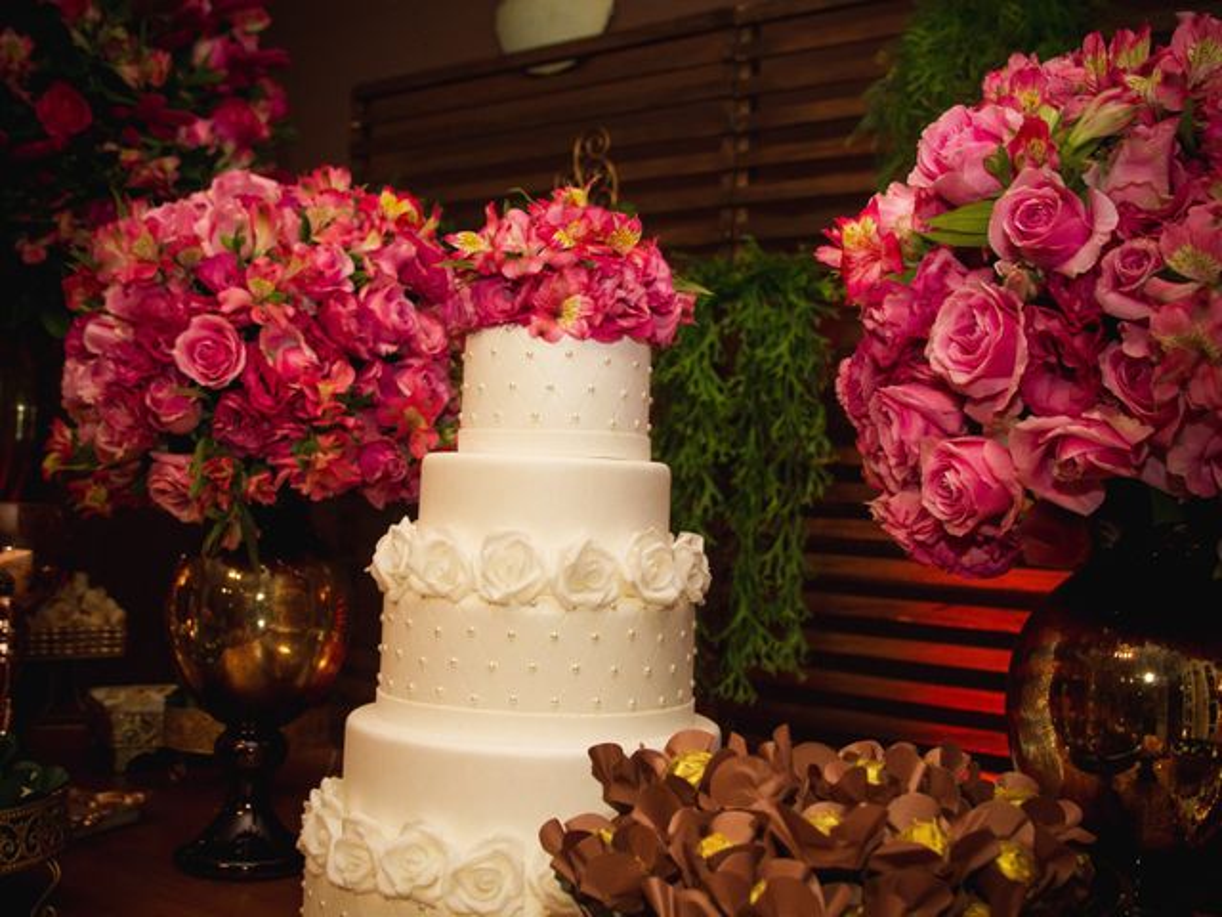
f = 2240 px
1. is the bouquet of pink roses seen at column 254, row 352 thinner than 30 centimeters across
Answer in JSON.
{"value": false}
